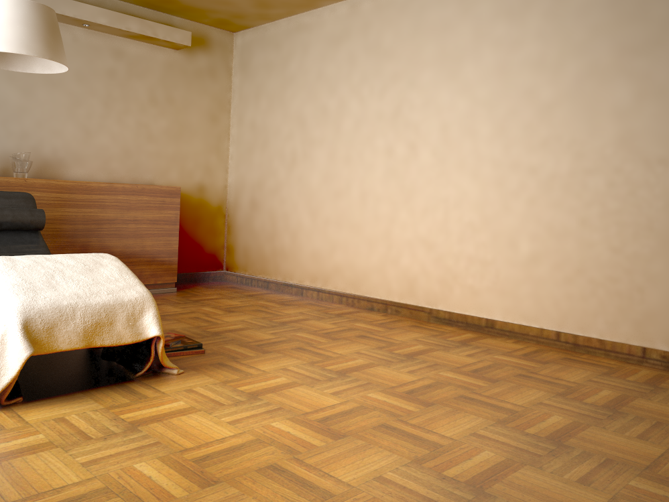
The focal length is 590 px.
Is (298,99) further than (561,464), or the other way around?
(298,99)

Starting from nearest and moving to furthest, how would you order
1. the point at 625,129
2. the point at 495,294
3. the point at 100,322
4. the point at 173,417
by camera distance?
the point at 173,417 < the point at 100,322 < the point at 625,129 < the point at 495,294

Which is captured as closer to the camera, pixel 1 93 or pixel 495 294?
pixel 495 294

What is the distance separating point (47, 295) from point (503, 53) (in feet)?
9.79

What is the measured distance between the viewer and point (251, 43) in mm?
5565

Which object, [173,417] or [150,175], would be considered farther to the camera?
[150,175]

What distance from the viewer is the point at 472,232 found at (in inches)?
155

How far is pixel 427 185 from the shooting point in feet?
13.7

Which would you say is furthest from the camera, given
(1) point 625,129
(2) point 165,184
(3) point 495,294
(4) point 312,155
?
(2) point 165,184

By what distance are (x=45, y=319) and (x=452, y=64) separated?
9.84 ft

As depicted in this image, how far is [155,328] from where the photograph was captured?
2.57m

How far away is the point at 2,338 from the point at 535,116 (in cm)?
305

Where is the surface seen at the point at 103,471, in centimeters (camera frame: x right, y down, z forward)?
(-67, 63, 177)

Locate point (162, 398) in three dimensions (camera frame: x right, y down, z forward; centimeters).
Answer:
(-68, 58, 241)

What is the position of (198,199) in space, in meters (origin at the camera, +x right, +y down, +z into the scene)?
(-1.30, -0.50, 5.65)

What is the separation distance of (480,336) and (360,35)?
2.48 metres

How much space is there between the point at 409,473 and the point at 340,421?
1.49 ft

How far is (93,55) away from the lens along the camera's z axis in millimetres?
4802

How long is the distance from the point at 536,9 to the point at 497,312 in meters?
1.92

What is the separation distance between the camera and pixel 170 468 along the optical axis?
1811 millimetres

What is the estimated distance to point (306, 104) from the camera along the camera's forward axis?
5.04 metres

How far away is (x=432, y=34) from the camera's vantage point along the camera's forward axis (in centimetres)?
411

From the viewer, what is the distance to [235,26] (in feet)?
18.1
